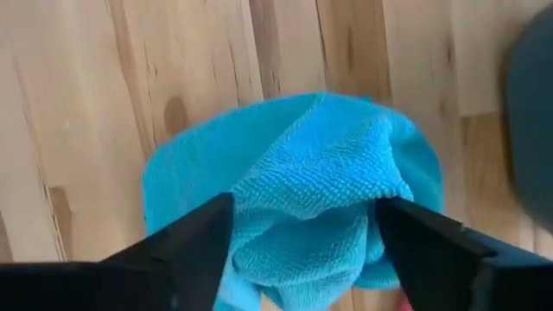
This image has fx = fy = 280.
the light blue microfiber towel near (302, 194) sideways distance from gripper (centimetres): left by 0.3
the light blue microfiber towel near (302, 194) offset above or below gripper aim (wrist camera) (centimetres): up by 0.8
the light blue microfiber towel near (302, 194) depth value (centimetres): 9.9
